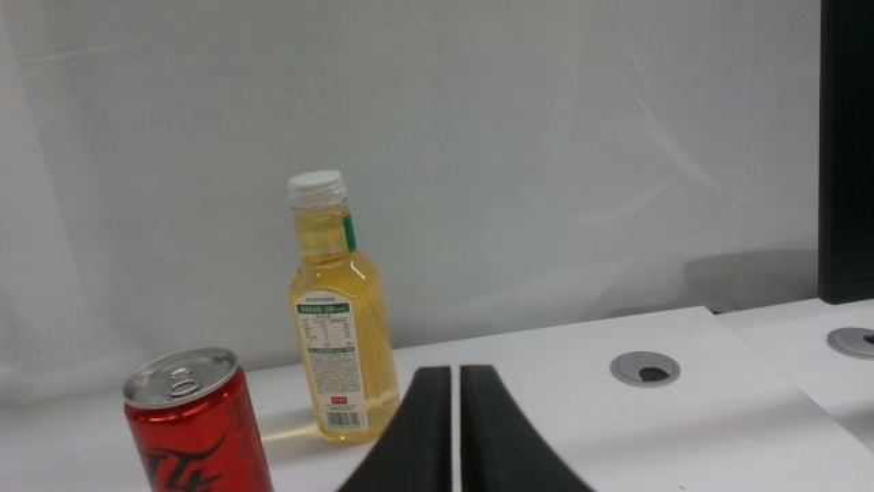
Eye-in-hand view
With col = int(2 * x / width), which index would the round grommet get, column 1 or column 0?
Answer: column 1
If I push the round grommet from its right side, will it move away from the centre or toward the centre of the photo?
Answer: toward the centre
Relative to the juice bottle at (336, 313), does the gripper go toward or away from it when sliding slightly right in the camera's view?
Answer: away from
